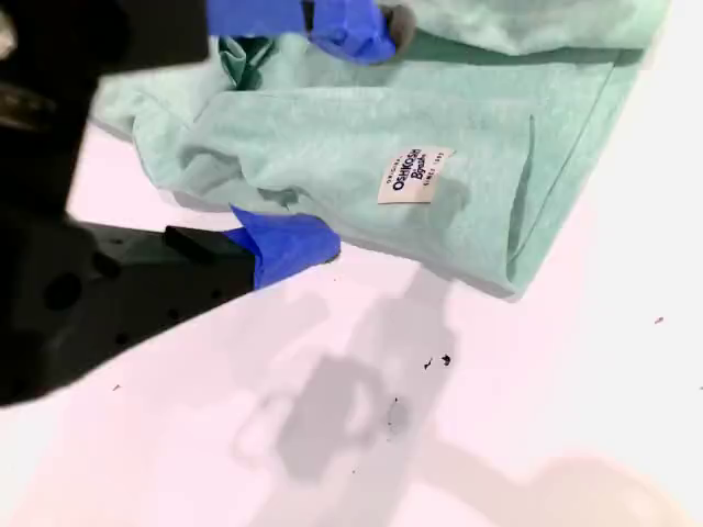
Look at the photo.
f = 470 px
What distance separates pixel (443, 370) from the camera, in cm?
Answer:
15.2 centimetres
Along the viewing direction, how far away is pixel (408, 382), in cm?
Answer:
15.8 centimetres
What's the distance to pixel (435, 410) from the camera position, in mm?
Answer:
152 millimetres
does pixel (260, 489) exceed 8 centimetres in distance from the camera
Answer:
yes
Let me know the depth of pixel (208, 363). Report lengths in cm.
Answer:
20.7 centimetres
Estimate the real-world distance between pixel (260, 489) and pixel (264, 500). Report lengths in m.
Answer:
0.004 metres
